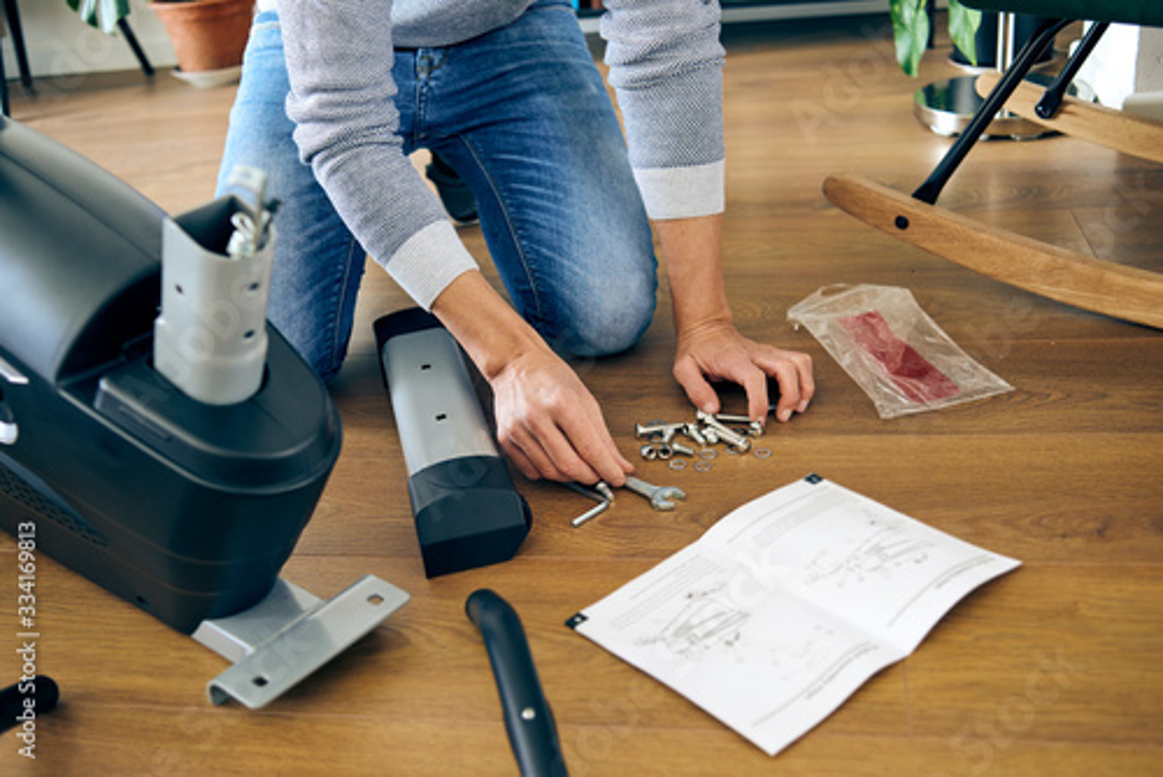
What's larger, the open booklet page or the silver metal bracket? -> I'd go with the open booklet page.
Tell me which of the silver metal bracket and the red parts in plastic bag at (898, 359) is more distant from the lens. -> The red parts in plastic bag is the more distant one.
